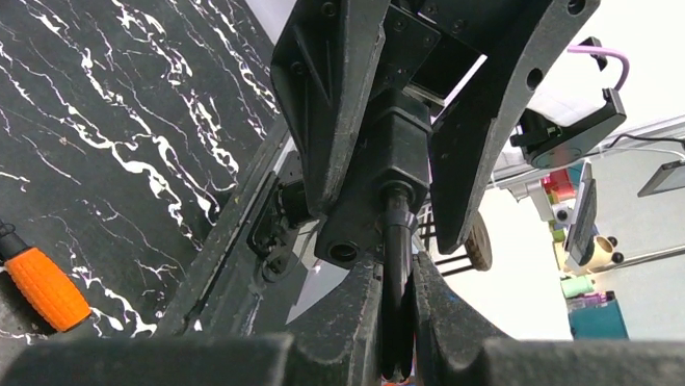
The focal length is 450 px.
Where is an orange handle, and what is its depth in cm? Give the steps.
Location: (47, 286)
Endpoints: (19, 254), (77, 324)
Span in pixels = √((77 - 19)² + (324 - 254)²) = 91 px
Physical span ≈ 6.2 cm
Depth = focal length × physical span / span in pixels = 450 × 6.2 / 91 = 30.7 cm
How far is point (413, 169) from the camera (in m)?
0.15
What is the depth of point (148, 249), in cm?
42.3
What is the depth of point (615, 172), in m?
3.26
